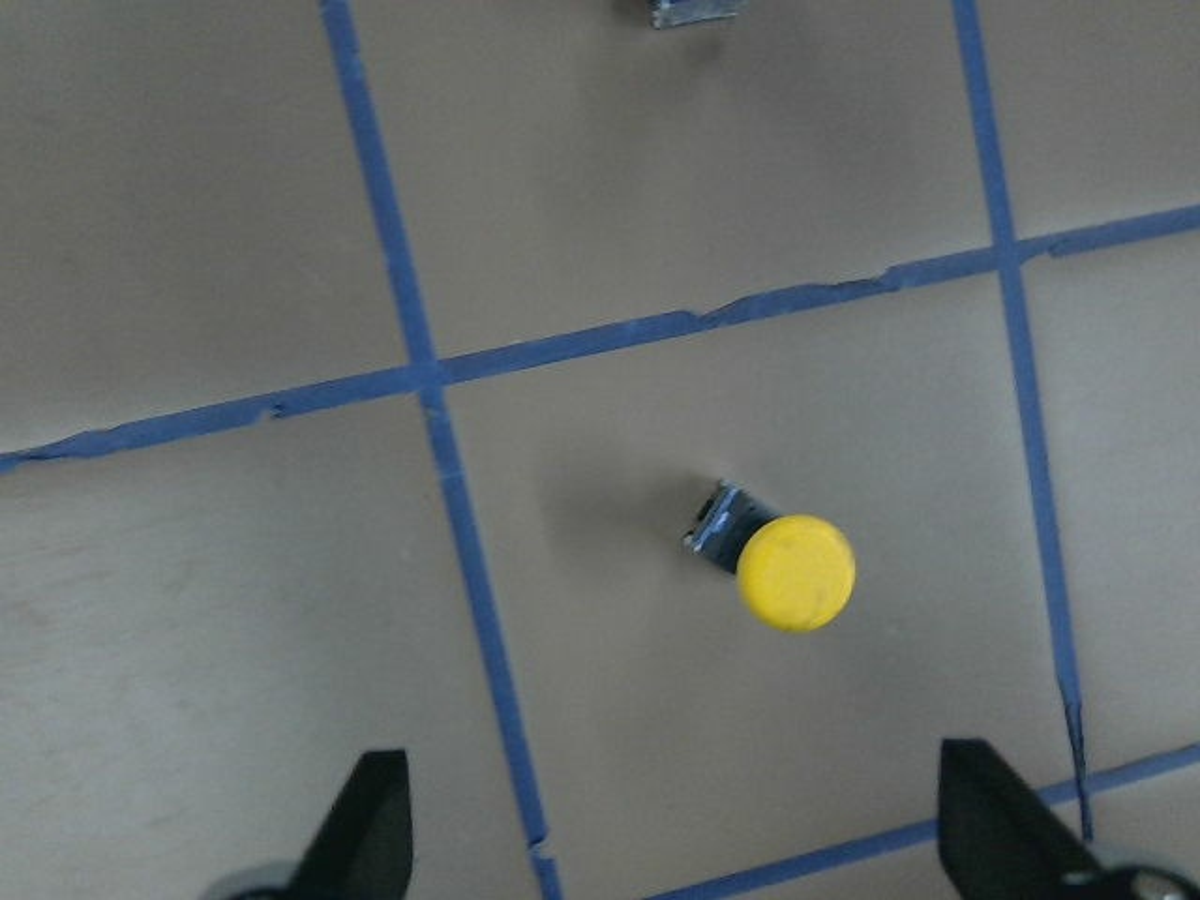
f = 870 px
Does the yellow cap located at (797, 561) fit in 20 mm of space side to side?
no

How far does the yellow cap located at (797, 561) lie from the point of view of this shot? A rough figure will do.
0.28 m

